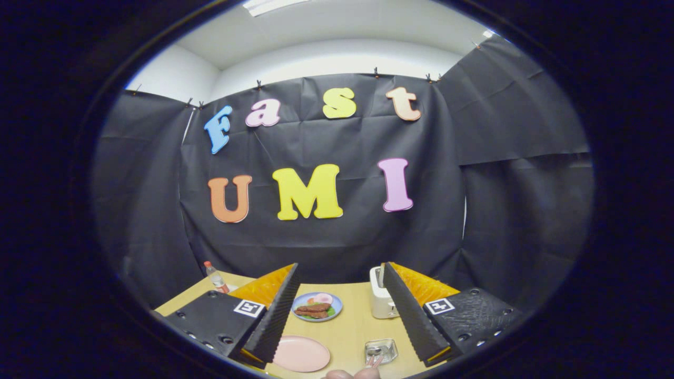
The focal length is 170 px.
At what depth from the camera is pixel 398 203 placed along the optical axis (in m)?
0.81

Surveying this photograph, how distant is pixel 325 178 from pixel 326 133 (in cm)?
27.4

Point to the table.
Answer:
(353, 320)

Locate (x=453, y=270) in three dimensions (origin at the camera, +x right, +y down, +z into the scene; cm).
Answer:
(67.0, 54.1, 74.8)

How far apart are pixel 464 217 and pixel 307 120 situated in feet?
3.51

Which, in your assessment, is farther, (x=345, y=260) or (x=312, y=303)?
(x=345, y=260)

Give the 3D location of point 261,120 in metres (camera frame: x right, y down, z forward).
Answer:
(-0.480, -0.499, 0.849)

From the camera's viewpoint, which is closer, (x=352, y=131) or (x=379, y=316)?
(x=379, y=316)

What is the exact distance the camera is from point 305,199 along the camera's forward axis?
2.730 ft

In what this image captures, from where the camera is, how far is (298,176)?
834mm

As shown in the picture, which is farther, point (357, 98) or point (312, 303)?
point (357, 98)

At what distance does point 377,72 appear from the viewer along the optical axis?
842mm

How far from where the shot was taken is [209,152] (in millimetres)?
826

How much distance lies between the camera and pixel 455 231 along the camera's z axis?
75.4 centimetres

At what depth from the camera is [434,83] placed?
75.1 centimetres

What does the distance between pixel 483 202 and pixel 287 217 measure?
0.98 m

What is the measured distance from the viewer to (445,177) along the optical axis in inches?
30.34

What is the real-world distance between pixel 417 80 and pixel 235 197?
1413 mm
